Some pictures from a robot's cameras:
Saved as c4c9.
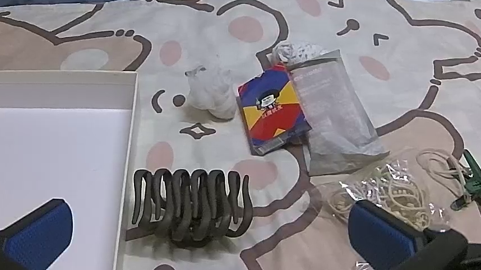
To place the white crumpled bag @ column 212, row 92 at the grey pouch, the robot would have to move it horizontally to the right in the image.
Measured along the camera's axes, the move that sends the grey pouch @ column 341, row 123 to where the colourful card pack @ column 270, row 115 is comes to 6.9 centimetres left, 0.8 centimetres up and 1.8 centimetres forward.
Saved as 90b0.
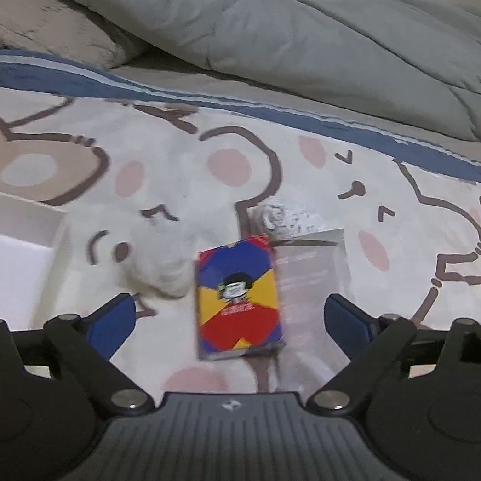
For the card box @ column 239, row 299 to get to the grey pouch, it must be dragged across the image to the right.
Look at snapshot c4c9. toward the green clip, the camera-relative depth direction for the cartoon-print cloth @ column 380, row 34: closer
